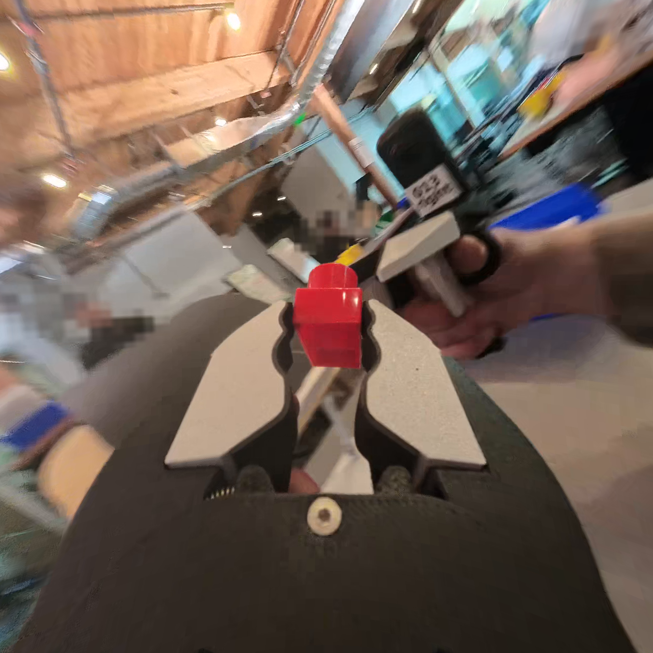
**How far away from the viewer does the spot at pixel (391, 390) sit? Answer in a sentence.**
In camera coordinates, the spot at pixel (391, 390) has a depth of 7.9 cm.

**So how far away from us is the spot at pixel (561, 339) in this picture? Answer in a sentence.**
From where the picture was taken, the spot at pixel (561, 339) is about 35.2 cm away.

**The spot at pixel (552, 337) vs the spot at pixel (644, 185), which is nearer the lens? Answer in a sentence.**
Of the spot at pixel (552, 337) and the spot at pixel (644, 185), the camera is closer to the spot at pixel (552, 337).

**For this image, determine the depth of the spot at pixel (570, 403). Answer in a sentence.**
The spot at pixel (570, 403) appears at a camera distance of 28.6 cm.

